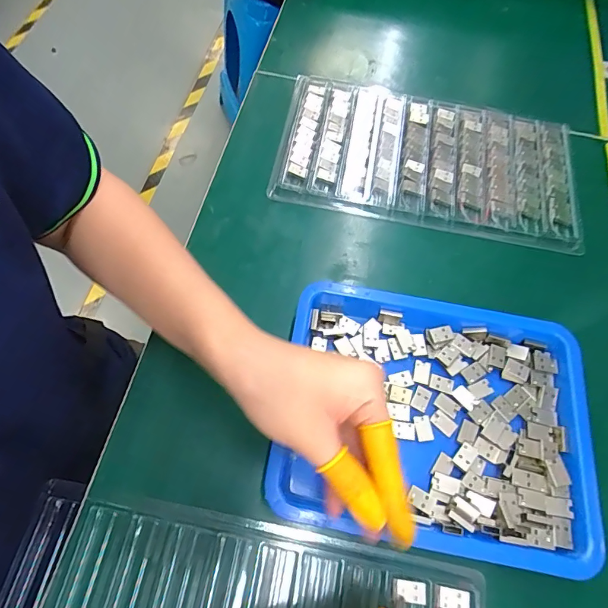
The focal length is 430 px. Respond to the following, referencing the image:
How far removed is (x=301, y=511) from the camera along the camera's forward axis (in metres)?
0.27

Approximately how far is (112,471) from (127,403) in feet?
0.15

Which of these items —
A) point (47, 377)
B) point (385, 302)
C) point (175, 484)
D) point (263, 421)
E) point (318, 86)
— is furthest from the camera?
point (318, 86)

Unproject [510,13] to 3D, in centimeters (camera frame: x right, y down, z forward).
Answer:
(27.3, -38.4, 57.5)

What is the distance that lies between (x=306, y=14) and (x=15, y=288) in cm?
52.6

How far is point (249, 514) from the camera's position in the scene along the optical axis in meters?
0.29

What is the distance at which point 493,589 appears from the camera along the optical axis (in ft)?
0.93

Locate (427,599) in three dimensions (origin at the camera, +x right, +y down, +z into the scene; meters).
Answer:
(0.077, 0.185, 0.271)

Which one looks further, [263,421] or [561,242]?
[561,242]

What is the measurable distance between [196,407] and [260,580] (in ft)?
0.41

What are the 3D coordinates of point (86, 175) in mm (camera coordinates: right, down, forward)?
(-155, -92, 298)

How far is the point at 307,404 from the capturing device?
0.22m

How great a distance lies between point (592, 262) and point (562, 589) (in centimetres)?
26.4

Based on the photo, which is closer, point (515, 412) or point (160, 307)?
point (160, 307)

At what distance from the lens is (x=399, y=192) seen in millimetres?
413

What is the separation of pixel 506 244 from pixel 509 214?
1.17 inches

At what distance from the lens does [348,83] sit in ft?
1.54

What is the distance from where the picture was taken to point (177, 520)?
280 millimetres

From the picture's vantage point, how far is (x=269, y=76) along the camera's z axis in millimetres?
488

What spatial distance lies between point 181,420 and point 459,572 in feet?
0.71

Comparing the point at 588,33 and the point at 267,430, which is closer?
the point at 267,430

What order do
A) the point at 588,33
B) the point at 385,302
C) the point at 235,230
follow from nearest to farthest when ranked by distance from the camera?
the point at 385,302, the point at 235,230, the point at 588,33

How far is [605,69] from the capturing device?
0.52 meters
